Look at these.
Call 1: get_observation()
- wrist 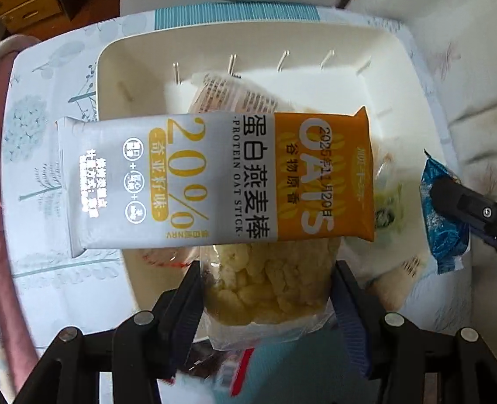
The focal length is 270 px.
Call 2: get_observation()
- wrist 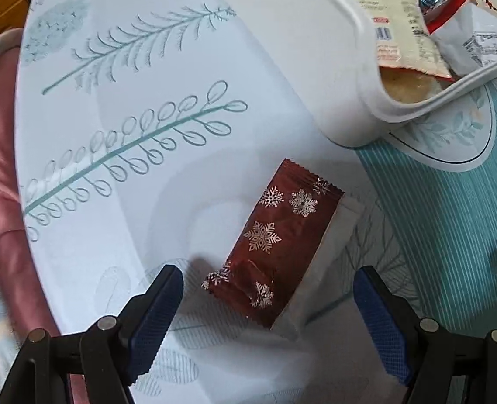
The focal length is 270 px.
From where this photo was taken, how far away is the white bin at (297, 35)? 4.3 inches.
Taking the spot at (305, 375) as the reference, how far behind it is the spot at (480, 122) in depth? 1.7 inches.
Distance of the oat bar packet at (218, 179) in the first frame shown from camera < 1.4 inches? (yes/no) No.
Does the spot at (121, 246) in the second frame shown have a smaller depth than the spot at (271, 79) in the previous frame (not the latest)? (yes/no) Yes.
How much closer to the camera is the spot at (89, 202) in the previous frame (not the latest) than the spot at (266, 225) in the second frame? 2.0 inches.
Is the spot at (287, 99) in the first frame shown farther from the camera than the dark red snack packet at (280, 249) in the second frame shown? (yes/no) Yes.
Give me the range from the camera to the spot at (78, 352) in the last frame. 2.5 inches.
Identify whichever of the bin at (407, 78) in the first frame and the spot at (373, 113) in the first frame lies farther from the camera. The spot at (373, 113) in the first frame.
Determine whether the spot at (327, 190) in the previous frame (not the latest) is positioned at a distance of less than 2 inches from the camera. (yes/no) No.
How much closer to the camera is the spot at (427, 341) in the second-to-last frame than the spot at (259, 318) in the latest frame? 2.2 inches.
